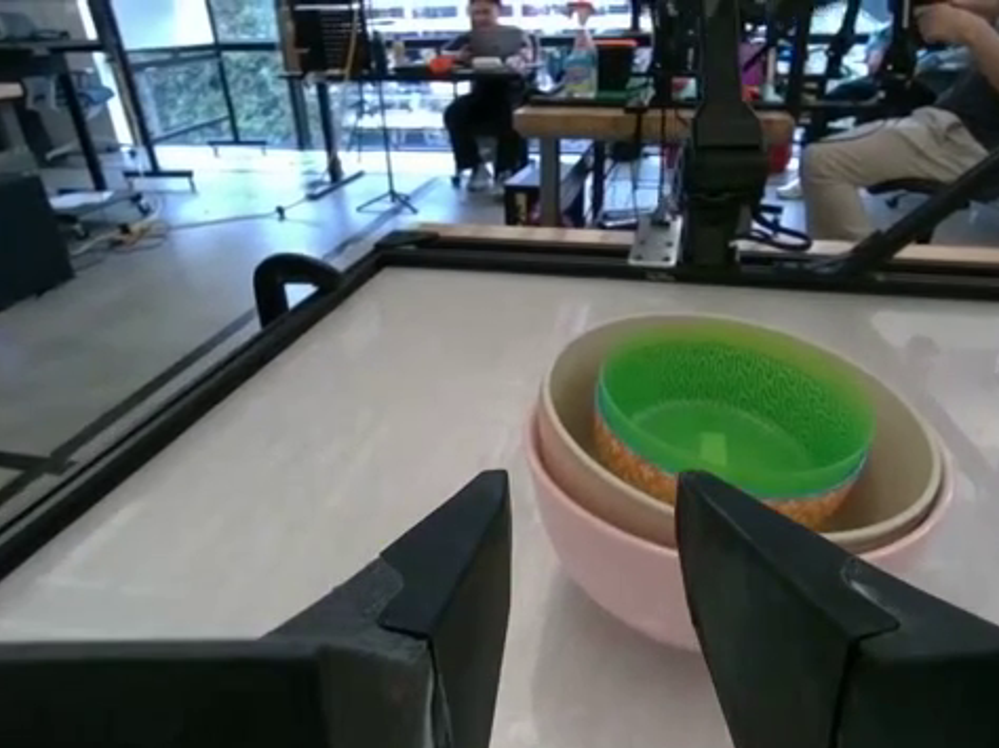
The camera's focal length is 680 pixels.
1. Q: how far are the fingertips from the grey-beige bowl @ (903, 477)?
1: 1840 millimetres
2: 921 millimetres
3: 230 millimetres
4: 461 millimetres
3
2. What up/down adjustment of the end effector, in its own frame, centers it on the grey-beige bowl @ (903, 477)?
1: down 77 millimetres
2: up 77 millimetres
1
